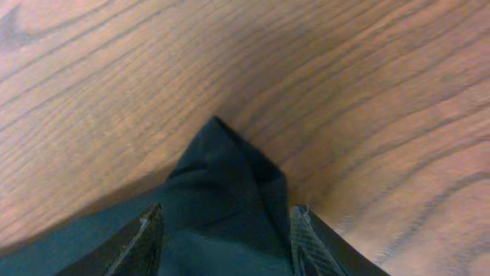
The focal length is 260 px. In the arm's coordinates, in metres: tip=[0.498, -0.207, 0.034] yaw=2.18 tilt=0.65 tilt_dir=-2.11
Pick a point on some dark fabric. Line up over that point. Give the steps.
Dark fabric: pixel (222, 198)
Where the gripper would land: (251, 209)
Error right in the picture ≈ -0.016 m
Error up in the picture ≈ 0.005 m
Picture right, in the arm's axes = (cos(yaw), sin(yaw)) = (cos(2.18), sin(2.18)) = (-0.572, 0.820)
Picture up, in the arm's axes = (-sin(yaw), cos(yaw)) = (-0.820, -0.572)
Move = error right × picture right + error up × picture up = -0.016 × (-0.572, 0.820) + 0.005 × (-0.820, -0.572) = (0.005, -0.016) m
Goal = tip + move = (0.498, -0.207) + (0.005, -0.016) = (0.503, -0.223) m
Length of the move = √(0.005² + (-0.016)²) = 0.017 m
Lined up before the move (within 0.02 m)? 0.017 < 0.02, so yes
